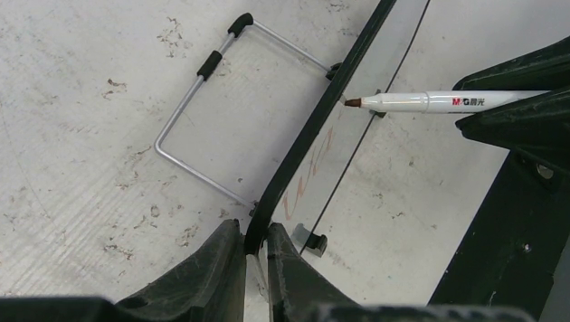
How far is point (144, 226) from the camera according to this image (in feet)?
0.979

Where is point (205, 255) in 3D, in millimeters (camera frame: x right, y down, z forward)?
(-21, 26, 103)

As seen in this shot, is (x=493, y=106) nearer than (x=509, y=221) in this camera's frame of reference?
Yes

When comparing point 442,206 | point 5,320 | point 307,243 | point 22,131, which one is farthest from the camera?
point 442,206

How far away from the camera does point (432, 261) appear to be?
402 mm

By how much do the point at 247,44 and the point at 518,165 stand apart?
351 millimetres

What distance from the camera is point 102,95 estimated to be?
1.014 feet

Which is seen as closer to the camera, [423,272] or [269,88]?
[269,88]

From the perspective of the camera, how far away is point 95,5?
32.4 cm

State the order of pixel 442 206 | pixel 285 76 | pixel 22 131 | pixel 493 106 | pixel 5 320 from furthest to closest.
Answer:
pixel 442 206 > pixel 285 76 > pixel 22 131 > pixel 493 106 > pixel 5 320

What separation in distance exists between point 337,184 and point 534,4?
16.20 inches

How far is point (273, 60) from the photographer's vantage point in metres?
0.376

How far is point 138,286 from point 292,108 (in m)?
0.204

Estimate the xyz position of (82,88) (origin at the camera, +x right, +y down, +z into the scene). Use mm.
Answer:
(-160, -57, 304)

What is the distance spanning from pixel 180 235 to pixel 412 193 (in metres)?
0.240

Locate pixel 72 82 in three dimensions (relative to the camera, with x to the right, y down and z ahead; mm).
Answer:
(-167, -61, 303)

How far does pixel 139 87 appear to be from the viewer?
0.322m

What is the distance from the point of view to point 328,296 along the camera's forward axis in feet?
0.256

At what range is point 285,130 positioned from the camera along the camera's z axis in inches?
14.30

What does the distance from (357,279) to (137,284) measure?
0.643 ft

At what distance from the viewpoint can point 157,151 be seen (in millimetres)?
314

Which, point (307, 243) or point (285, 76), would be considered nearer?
point (307, 243)

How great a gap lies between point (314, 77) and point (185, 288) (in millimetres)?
328
